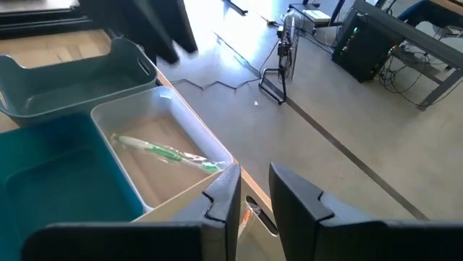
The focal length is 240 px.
<question>Is there more horizontal room between the teal bin located at (65, 185) and the right edge of the photo than between it and the left edge?</question>
<answer>yes</answer>
<question>Suppose you stand behind the camera facing the same way. Which shoulder, left or right, is the teal bin located at (65, 185) closer to?</question>
<answer>left</answer>
